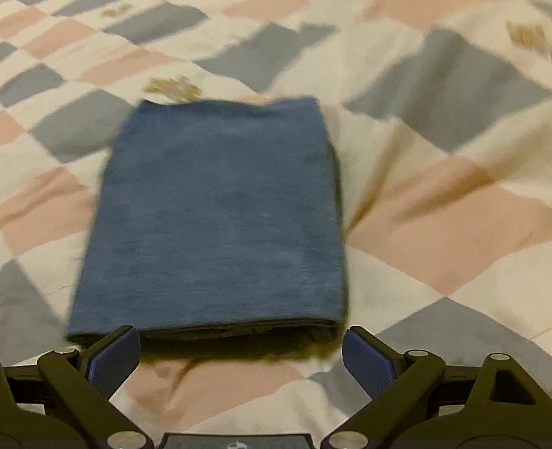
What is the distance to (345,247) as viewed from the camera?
306mm

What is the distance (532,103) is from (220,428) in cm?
38.6

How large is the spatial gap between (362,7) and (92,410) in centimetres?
47.2

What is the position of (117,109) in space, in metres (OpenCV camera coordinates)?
(-0.209, -0.158, 0.454)

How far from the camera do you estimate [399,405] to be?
0.065m

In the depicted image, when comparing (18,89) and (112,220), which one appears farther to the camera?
(18,89)

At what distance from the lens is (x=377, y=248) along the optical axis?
0.290 m

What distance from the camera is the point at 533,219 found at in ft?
0.800

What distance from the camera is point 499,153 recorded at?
27.2cm

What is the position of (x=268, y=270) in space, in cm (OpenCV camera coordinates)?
(-0.5, 3.4, 27.6)

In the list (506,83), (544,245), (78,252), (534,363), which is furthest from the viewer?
(78,252)

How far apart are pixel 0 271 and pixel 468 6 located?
601 millimetres

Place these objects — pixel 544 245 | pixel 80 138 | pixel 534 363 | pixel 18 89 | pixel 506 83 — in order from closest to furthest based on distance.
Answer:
1. pixel 534 363
2. pixel 544 245
3. pixel 506 83
4. pixel 80 138
5. pixel 18 89

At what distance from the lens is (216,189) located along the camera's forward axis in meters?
0.317

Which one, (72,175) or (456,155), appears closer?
(456,155)

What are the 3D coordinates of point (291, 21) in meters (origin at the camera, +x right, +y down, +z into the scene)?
(0.029, -0.295, 0.486)

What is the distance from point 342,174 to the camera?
1.097ft

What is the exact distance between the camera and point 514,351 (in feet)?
0.639

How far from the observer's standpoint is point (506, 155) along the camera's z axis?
0.270m

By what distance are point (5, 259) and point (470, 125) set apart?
0.511 meters

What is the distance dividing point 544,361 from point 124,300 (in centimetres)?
32.1

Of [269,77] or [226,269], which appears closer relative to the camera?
[226,269]

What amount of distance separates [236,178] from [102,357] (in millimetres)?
242
